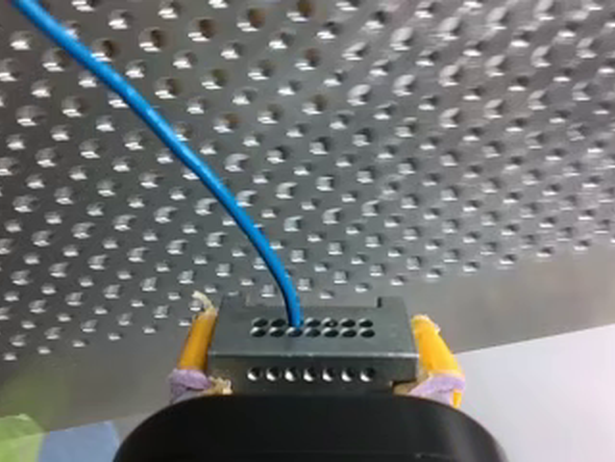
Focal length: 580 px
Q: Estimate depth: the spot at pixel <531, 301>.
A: approximately 337 mm
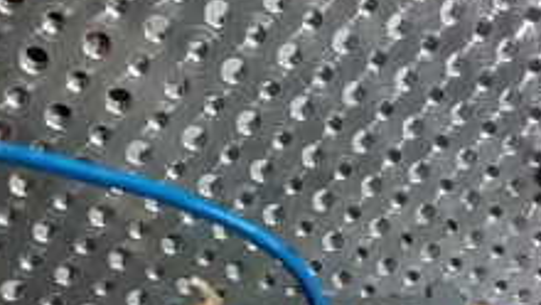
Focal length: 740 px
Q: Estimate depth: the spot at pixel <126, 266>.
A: approximately 286 mm
